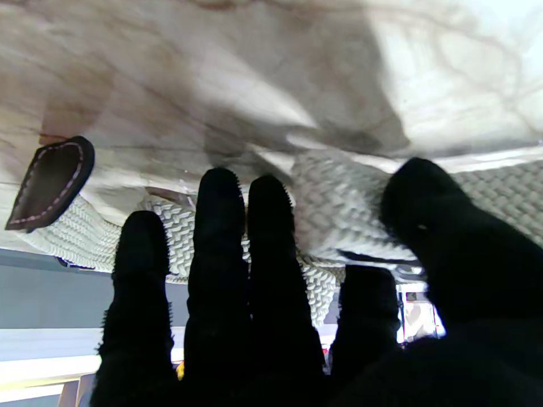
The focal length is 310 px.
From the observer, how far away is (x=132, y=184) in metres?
0.152

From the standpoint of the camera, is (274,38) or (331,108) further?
(331,108)

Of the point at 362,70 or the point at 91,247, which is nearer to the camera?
the point at 362,70

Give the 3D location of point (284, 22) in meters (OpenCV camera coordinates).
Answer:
(0.003, -0.038, 0.065)

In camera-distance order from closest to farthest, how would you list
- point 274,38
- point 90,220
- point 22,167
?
point 274,38 → point 22,167 → point 90,220

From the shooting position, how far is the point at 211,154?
0.119 m

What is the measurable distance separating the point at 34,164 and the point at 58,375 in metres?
0.354

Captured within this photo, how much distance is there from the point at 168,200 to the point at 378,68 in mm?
117

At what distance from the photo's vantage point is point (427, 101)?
8.9 cm

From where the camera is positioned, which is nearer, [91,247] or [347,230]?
[347,230]

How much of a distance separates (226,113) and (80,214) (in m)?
0.117

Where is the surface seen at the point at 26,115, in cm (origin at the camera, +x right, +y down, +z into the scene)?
(-7.8, -2.8, 9.8)

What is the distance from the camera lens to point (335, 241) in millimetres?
89

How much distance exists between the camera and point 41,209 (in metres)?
0.099

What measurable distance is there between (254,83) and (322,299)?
0.425ft

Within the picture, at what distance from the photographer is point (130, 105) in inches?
3.64

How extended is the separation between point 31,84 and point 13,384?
38.1 cm

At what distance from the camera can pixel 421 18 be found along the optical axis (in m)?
0.064

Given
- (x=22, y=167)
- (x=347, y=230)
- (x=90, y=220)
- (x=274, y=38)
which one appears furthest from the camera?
(x=90, y=220)

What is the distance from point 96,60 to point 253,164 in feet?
0.215

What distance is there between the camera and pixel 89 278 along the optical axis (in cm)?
41.2

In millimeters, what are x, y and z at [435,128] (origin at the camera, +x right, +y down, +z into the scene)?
(54, -25, 101)

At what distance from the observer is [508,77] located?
3.12 inches
